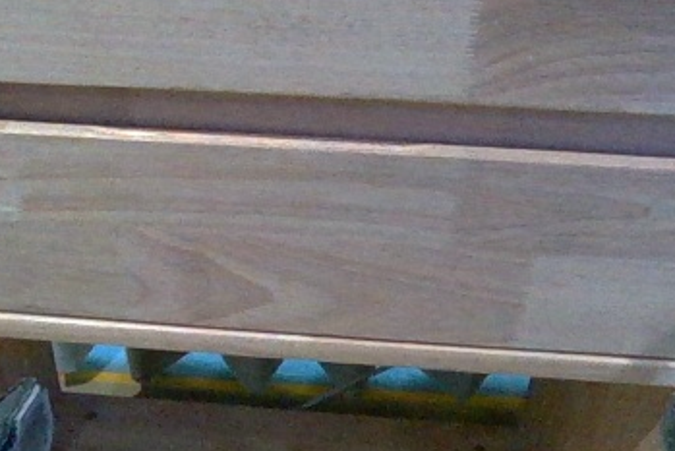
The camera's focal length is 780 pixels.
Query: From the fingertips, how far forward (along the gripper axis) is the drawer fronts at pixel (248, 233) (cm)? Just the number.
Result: 31.6
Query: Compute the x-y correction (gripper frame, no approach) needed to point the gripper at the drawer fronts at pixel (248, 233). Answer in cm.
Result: left: 3.0 and down: 14.4
